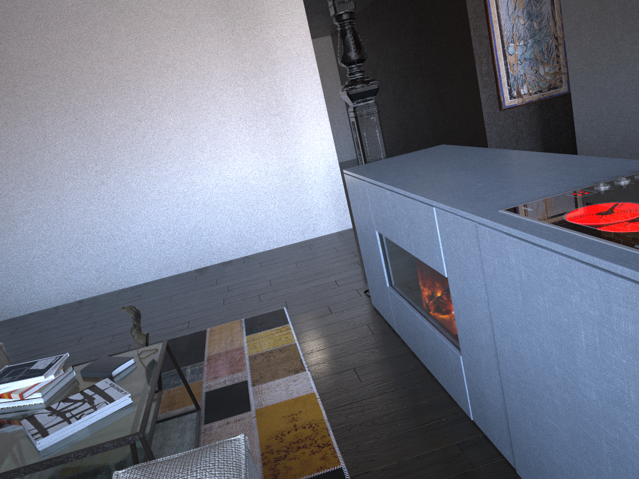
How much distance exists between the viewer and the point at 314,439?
6.96 ft

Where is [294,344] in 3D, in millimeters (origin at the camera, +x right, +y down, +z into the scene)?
(-134, 554, 3017)

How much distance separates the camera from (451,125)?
6216 millimetres

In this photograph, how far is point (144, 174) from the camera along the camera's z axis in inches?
196

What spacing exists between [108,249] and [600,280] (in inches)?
185

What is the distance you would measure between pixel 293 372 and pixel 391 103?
6.15 m

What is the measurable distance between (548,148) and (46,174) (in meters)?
4.78

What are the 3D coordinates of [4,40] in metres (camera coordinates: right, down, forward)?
(-2.60, -1.67, 4.57)

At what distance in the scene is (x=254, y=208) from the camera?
521 centimetres

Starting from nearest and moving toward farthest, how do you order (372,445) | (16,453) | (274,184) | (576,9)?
(16,453)
(372,445)
(576,9)
(274,184)

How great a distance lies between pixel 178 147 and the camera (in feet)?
16.3

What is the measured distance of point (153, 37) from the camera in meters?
4.76

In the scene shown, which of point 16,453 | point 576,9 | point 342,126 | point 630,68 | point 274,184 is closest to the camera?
point 16,453

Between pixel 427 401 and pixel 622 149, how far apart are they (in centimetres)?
307

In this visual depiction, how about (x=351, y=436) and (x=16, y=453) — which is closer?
(x=16, y=453)

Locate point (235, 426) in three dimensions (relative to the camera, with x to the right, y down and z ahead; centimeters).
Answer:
(-36, 78, 234)

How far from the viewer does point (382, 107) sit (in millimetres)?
8621

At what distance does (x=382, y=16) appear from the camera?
751 centimetres

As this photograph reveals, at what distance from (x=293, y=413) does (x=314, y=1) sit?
5772 millimetres

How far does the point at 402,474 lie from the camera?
183 cm

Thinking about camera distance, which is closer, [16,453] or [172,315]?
[16,453]

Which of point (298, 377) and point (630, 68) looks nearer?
point (298, 377)

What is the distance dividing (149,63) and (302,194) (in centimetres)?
177
